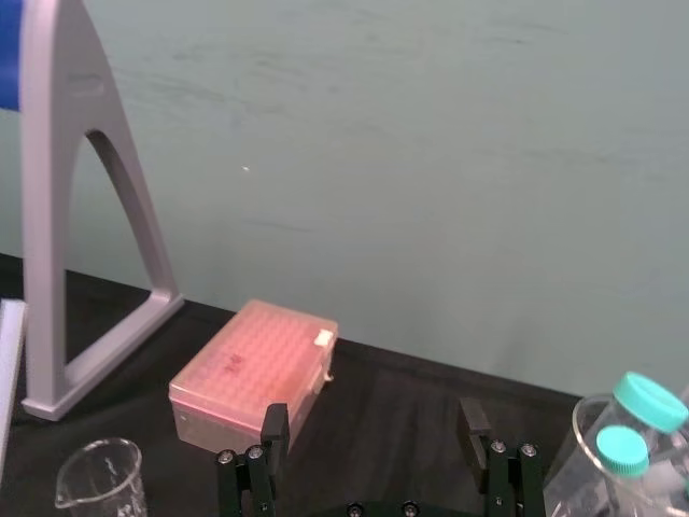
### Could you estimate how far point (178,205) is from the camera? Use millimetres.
717

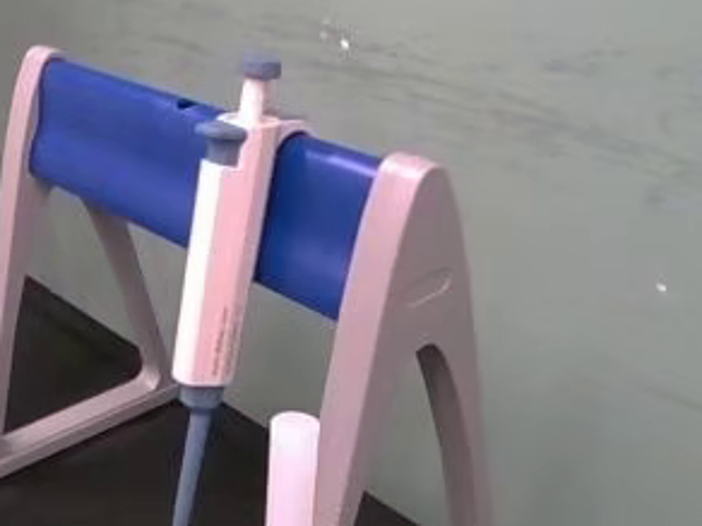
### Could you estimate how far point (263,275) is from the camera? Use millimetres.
420

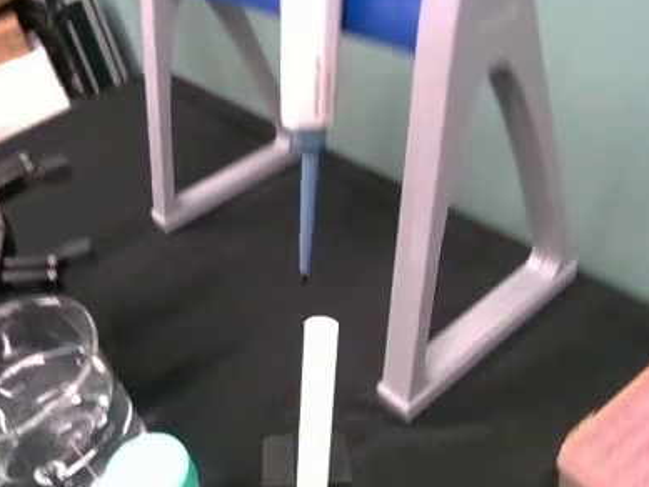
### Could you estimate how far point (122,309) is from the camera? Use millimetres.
504

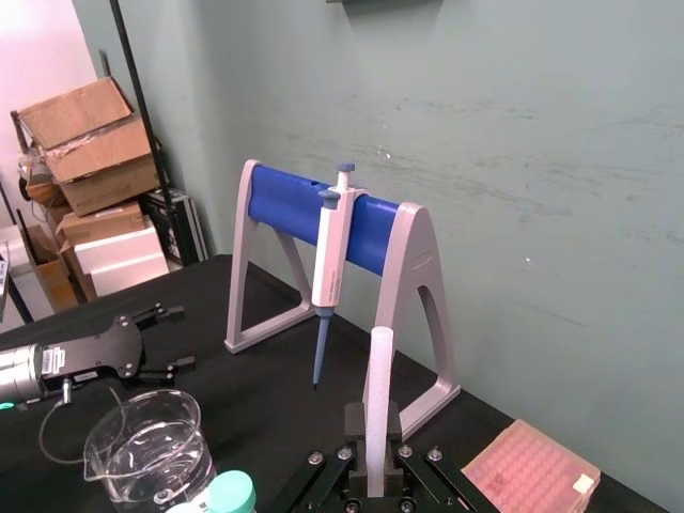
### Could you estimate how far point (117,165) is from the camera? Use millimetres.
1633

